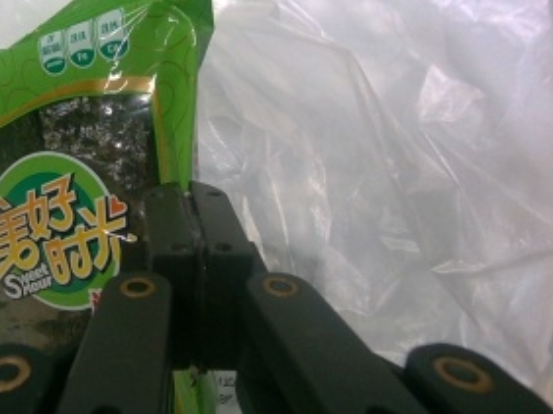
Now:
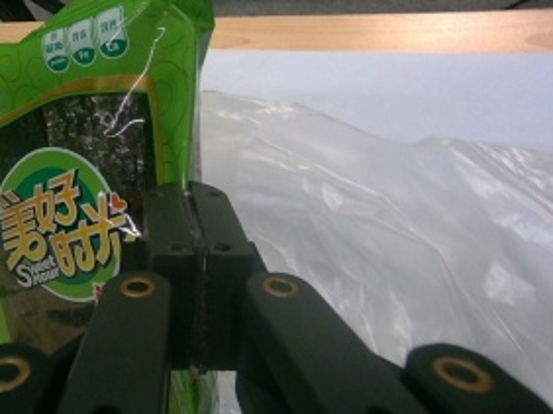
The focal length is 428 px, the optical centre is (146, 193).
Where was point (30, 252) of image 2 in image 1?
moved
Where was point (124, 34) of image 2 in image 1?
moved
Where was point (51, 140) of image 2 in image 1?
moved
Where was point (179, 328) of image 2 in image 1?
on the gripper
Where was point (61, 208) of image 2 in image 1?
moved
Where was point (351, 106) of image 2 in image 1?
out of view
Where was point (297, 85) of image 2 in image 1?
out of view
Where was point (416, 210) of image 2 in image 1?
[344, 37]
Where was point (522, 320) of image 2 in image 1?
[464, 158]
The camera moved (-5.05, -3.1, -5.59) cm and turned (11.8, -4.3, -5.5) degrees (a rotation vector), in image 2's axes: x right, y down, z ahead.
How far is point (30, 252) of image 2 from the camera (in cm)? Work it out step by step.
Match in image 1: it moved, so can't triangulate
Depth by eye ≈ 14.6 cm
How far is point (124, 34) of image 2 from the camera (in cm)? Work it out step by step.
Match in image 1: it moved, so can't triangulate
Depth by eye ≈ 11.2 cm
